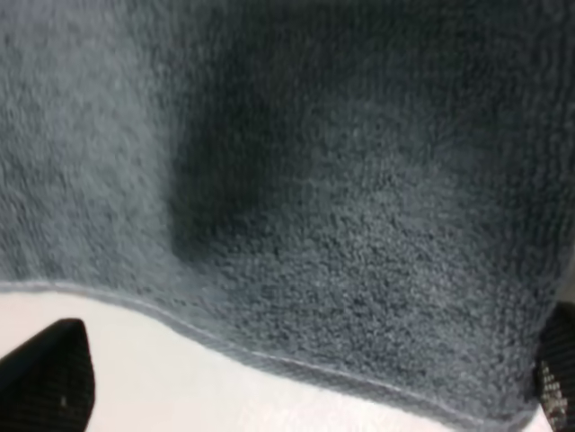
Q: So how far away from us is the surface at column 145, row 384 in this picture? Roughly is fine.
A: 8 in
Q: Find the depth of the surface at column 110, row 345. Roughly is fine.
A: 8 in
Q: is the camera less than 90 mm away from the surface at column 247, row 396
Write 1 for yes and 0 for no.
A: 0
